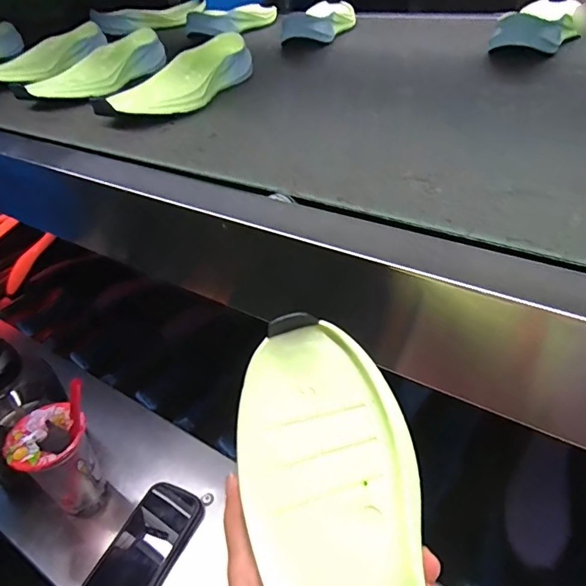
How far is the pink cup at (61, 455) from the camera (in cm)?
59.6
